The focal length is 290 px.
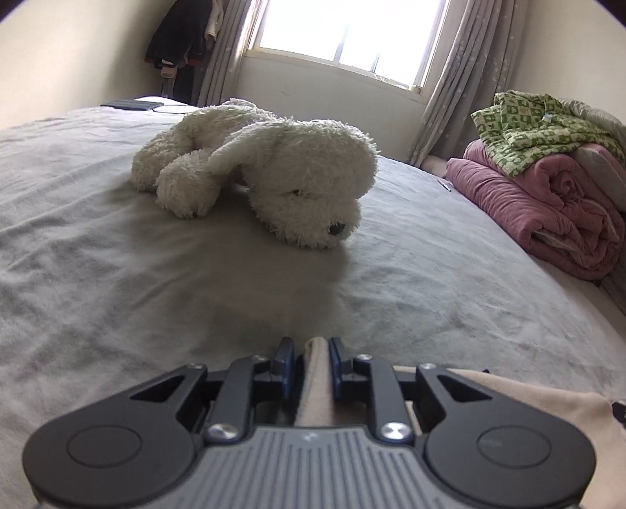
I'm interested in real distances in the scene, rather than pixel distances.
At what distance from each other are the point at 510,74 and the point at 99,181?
257.3cm

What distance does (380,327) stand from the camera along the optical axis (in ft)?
0.64

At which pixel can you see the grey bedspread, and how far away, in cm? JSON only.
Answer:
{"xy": [116, 274], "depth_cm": 15.8}

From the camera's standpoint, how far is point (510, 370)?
0.19 m

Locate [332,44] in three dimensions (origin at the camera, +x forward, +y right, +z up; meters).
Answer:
(1.883, 0.157, 1.666)

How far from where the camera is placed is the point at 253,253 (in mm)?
230

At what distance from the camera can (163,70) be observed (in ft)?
5.30

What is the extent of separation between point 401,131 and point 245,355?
7.296 ft

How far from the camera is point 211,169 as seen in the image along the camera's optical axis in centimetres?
23.7

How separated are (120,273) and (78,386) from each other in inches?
3.39

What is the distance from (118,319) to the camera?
5.19 inches

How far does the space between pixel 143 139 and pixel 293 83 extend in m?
1.82

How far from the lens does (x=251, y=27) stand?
175.3 cm

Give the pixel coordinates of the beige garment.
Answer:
(556, 396)

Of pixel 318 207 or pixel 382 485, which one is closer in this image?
pixel 382 485

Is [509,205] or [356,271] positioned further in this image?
[509,205]

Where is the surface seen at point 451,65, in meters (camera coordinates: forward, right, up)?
(1.599, 0.978, 1.367)

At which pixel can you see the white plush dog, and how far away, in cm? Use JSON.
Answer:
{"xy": [270, 172], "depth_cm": 24.2}

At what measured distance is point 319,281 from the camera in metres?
0.23

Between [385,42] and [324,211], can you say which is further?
[385,42]
